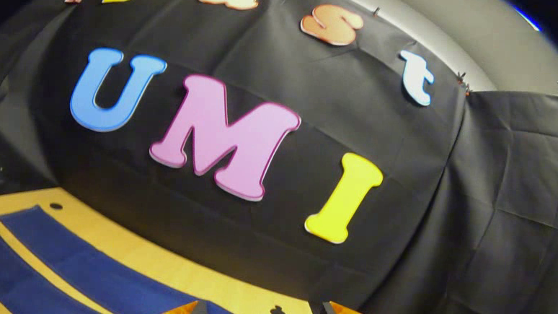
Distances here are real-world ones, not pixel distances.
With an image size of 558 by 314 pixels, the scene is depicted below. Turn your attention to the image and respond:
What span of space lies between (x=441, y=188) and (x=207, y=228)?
0.86 metres

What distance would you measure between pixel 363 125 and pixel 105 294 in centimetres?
81.2

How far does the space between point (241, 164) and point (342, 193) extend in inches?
11.91

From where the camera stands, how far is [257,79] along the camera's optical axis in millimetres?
613

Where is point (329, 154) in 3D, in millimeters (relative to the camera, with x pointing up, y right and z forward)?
(10, 141, 644)

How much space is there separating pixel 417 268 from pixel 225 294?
689mm

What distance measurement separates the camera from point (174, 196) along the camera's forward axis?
1.905 feet

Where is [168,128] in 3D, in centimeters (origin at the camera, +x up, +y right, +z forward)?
(10.1, -29.7, 57.9)

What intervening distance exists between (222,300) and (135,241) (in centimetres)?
32.2

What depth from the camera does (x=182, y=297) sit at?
15.42 inches

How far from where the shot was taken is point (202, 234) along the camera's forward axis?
1.952 feet

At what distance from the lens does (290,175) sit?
624mm

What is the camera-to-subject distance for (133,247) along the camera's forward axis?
498 mm

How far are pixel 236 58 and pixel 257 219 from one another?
52.7 cm

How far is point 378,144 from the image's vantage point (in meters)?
0.68

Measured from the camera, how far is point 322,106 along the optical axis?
0.64 metres

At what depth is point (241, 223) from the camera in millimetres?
607

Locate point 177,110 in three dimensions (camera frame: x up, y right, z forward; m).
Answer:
(0.157, -0.271, 0.583)
